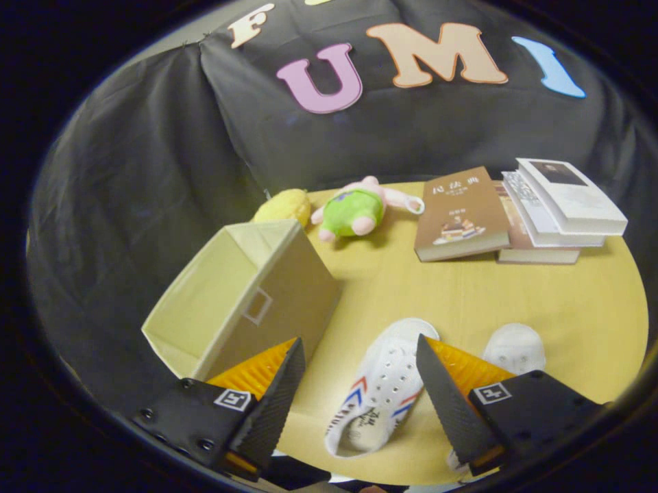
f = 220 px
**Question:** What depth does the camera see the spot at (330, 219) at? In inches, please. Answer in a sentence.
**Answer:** The distance from the camera to the spot at (330, 219) is 17.9 inches.

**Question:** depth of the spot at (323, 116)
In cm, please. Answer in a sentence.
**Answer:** The distance between the lens and the spot at (323, 116) is 66.6 centimetres.

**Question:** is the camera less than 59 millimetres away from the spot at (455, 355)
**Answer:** no

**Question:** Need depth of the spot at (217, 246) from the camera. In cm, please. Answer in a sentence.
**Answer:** The range from the camera to the spot at (217, 246) is 39.4 centimetres.

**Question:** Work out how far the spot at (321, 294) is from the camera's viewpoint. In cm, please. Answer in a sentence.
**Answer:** In this image, the depth of the spot at (321, 294) is roughly 34.4 centimetres.

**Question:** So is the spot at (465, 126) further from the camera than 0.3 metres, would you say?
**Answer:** yes

